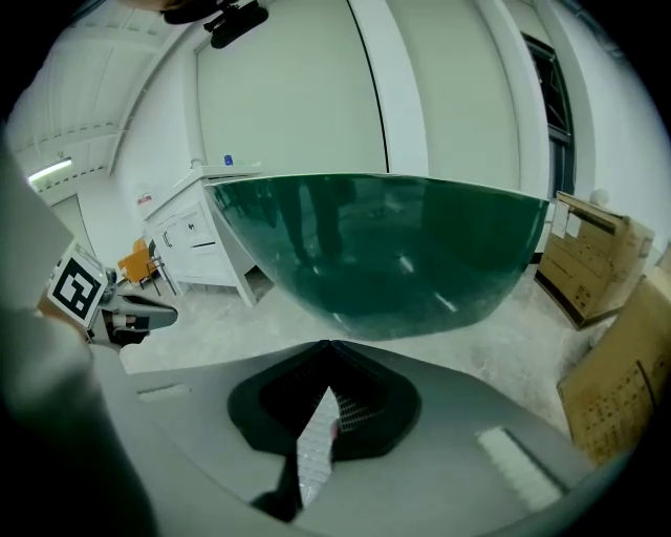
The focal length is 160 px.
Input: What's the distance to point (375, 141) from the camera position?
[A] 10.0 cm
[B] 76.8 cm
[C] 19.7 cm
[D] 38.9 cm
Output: [B]
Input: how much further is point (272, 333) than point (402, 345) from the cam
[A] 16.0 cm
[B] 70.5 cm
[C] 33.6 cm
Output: [A]
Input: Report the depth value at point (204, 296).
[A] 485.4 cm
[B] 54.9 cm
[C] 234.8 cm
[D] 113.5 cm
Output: [D]
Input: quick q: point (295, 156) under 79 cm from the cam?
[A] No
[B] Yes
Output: [A]
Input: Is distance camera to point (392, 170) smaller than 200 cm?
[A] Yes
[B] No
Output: [A]
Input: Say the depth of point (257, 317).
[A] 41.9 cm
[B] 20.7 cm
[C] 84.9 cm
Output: [C]
